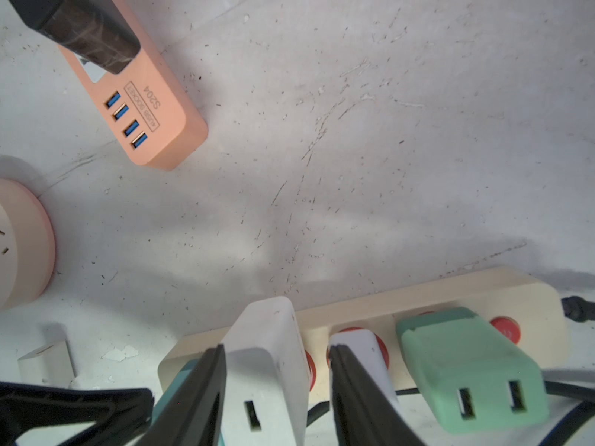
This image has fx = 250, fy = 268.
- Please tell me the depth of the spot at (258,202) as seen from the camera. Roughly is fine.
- Maybe 19 centimeters.
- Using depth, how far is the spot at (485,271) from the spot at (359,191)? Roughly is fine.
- Roughly 9 centimeters.
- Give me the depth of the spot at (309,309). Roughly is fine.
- Looks like 19 centimeters.
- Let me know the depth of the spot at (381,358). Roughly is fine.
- Looks like 14 centimeters.
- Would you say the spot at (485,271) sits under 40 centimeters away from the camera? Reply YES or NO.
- YES
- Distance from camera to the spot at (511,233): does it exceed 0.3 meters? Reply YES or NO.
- NO
